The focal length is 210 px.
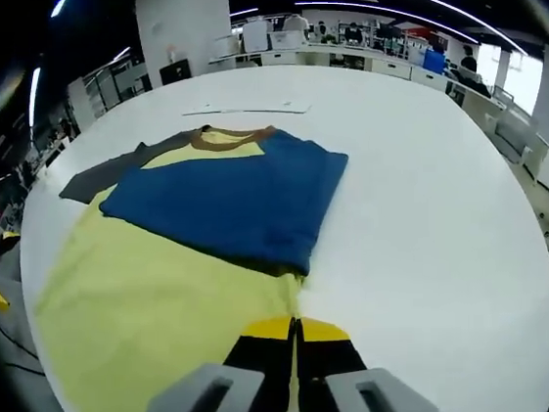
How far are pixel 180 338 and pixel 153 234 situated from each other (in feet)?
0.34

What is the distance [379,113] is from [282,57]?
6.718 feet

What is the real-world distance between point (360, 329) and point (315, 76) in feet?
2.07

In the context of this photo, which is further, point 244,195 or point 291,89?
point 291,89

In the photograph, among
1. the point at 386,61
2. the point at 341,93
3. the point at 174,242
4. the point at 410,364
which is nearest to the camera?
the point at 410,364

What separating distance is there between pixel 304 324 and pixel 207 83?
0.82m

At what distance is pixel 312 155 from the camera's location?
0.737 feet

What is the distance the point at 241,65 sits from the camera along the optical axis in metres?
2.58

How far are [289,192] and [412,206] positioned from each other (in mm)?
116

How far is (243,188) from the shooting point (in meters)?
0.20

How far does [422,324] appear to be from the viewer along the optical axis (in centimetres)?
9.1

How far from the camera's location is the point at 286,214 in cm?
16.8

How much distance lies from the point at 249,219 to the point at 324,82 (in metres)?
0.48

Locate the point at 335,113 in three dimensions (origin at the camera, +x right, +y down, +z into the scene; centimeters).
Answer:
(9.8, -15.8, 31.1)

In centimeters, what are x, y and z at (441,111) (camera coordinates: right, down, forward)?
(37.8, -23.4, 32.5)

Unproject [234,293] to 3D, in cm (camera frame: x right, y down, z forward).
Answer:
(-2.9, 6.0, 13.2)

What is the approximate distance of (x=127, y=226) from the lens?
188mm

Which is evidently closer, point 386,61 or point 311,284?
point 311,284

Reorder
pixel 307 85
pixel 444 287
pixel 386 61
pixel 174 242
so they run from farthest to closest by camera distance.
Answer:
1. pixel 386 61
2. pixel 307 85
3. pixel 174 242
4. pixel 444 287

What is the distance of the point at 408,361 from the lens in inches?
3.05

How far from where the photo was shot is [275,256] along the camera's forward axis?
0.467ft

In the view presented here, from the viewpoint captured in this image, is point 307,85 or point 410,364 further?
point 307,85

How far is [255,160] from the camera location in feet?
0.75
